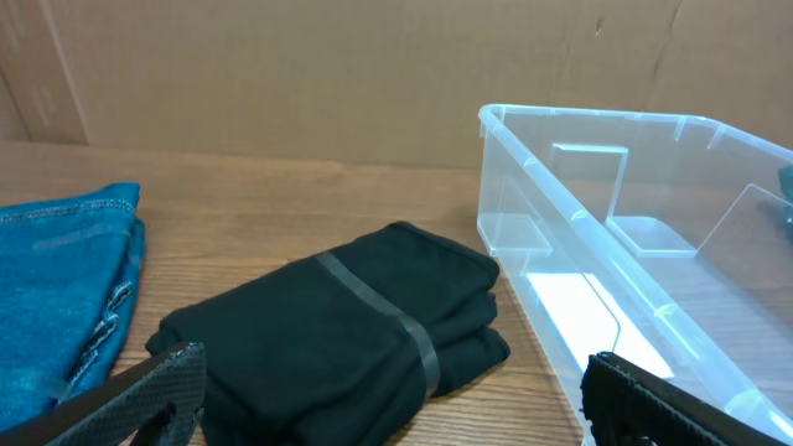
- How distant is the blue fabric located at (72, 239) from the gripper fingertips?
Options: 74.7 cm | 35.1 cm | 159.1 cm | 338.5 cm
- 35.1 cm
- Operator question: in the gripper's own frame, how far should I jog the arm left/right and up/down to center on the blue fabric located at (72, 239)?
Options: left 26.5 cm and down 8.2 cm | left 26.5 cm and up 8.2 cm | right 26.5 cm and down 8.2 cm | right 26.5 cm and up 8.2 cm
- left 26.5 cm and down 8.2 cm
